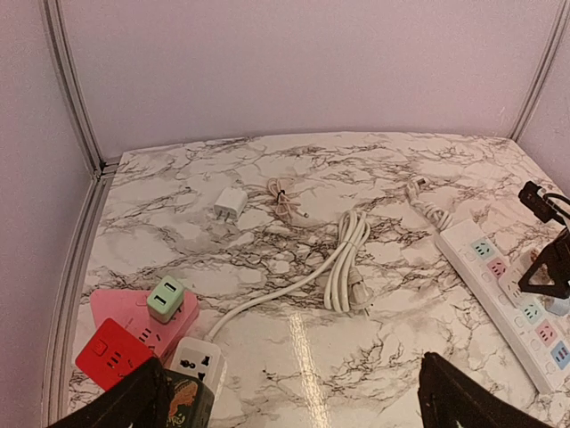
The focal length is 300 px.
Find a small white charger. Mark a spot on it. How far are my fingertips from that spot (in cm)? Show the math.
Where the fingertips would meet: pixel (293, 376), depth ≈ 9.3 cm
Small white charger: pixel (230, 204), depth ≈ 45.2 cm
Forward = object depth - fingertip depth = 45.2 - 9.3 = 35.9 cm
Right of the fingertips ≈ -9.3 cm
Down from the fingertips ≈ -7.6 cm
Straight-line distance = √(forward² + right² + down²) = √(35.9² + (-9.3)² + (-7.6)²) = 37.9 cm
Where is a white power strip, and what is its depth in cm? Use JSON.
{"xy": [529, 329], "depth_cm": 31.3}
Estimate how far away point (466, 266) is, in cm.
38.5
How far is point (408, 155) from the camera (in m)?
0.624
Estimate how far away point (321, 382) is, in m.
0.303
